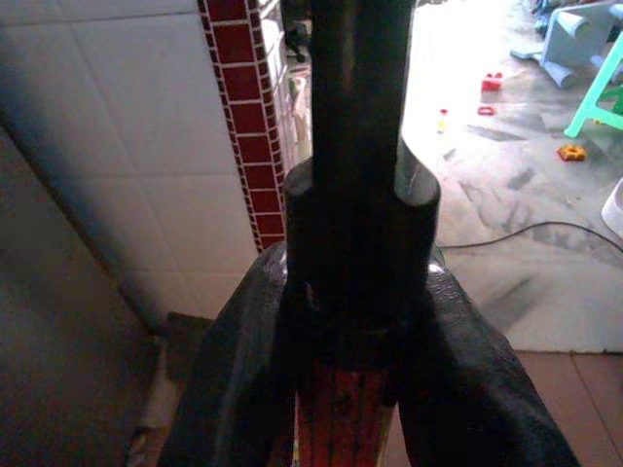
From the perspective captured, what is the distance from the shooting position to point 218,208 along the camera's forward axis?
2.269 feet

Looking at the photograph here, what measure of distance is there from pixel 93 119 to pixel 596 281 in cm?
117.2

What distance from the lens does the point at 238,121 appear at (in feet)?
1.855

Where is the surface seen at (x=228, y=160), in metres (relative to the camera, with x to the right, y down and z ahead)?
(-0.134, -0.109, 0.620)

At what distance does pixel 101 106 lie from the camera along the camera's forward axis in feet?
1.907

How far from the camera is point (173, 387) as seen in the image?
0.869m

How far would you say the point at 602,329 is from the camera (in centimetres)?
92.0

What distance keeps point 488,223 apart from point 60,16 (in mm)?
1135

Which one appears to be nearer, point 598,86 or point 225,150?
point 225,150

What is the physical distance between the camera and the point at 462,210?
1.267m

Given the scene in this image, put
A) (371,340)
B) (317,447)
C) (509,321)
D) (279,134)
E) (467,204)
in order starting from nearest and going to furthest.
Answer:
1. (371,340)
2. (317,447)
3. (279,134)
4. (509,321)
5. (467,204)

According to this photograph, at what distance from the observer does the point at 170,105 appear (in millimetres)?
567

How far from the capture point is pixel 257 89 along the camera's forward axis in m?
0.532

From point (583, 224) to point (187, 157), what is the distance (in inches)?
44.73

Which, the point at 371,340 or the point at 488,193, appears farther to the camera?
the point at 488,193

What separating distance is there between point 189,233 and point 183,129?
22.1 centimetres

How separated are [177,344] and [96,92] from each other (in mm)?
568

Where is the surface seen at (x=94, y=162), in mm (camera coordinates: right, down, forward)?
(-362, -111, 654)

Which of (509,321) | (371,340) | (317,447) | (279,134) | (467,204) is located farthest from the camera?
(467,204)

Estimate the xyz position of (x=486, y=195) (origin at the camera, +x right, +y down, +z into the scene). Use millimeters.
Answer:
(565, -115, 1310)

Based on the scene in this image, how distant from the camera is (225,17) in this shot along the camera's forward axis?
47.8 cm

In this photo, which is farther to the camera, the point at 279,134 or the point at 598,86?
the point at 598,86

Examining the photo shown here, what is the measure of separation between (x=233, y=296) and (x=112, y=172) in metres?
0.684
